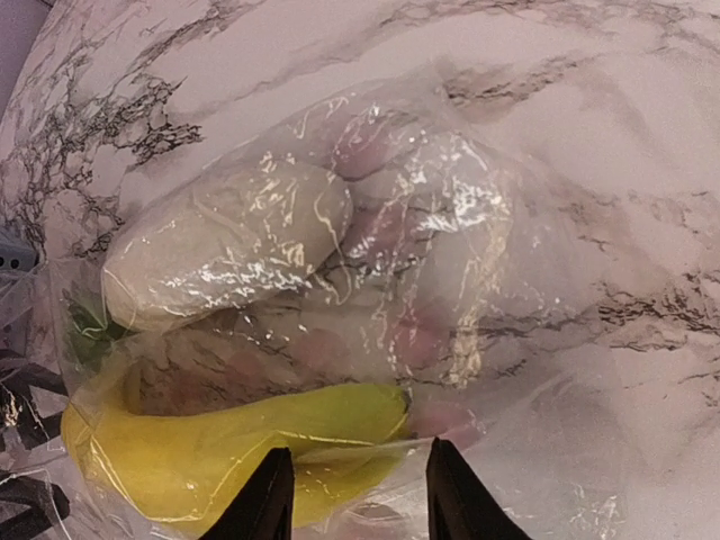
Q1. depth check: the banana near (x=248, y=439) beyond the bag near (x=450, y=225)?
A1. no

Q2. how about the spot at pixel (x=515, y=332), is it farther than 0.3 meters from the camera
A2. no

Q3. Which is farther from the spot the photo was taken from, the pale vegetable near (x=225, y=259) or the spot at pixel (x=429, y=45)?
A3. spot at pixel (x=429, y=45)

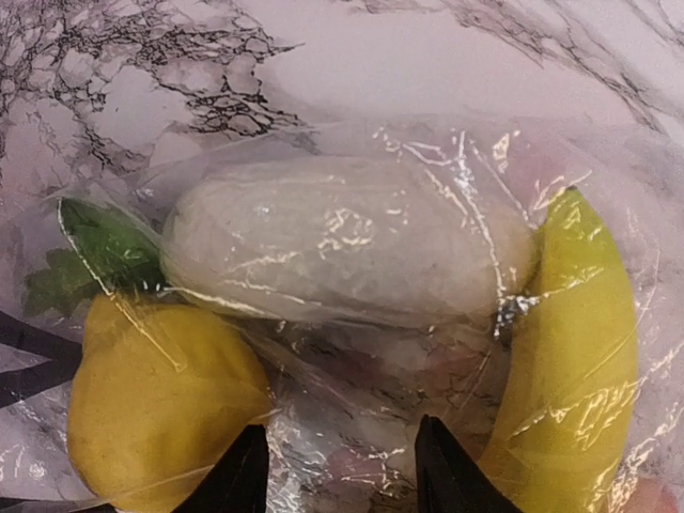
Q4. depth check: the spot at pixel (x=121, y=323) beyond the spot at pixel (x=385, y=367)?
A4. no

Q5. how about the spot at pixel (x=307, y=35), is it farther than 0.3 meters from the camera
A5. no

